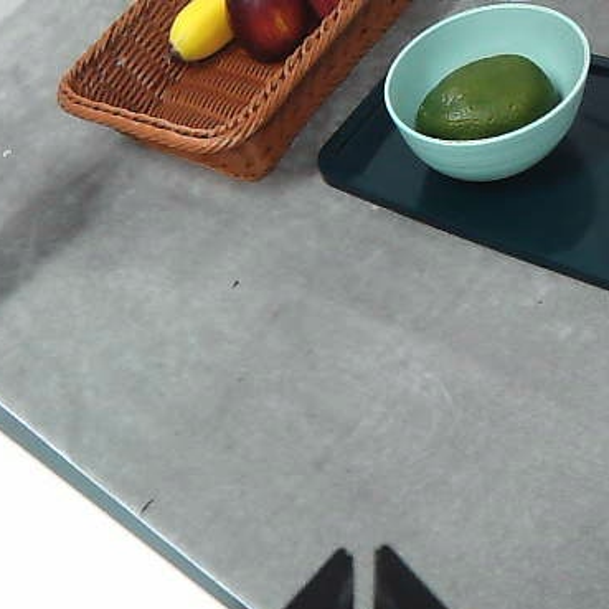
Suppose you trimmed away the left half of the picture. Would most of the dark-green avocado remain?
yes

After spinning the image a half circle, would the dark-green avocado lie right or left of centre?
left

